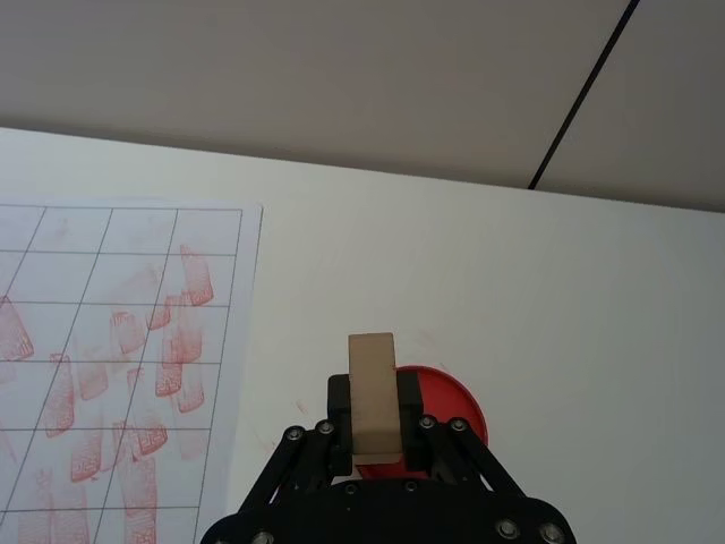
the stamp depth estimate: 0.163 meters
the stamp grip opening: 0.017 meters
the stamp max extent: 0.047 meters
